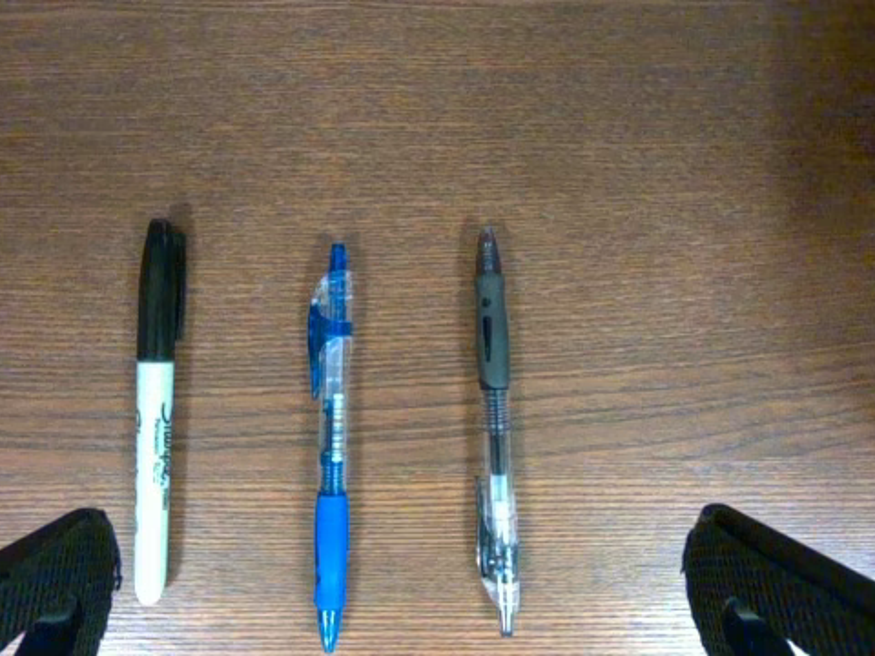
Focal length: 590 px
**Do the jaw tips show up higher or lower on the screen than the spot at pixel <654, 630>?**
Higher.

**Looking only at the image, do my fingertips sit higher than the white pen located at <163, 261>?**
No.

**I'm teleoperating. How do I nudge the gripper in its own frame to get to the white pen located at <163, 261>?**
9 centimeters to the left, then 0 centimeters up, then 13 centimeters forward.

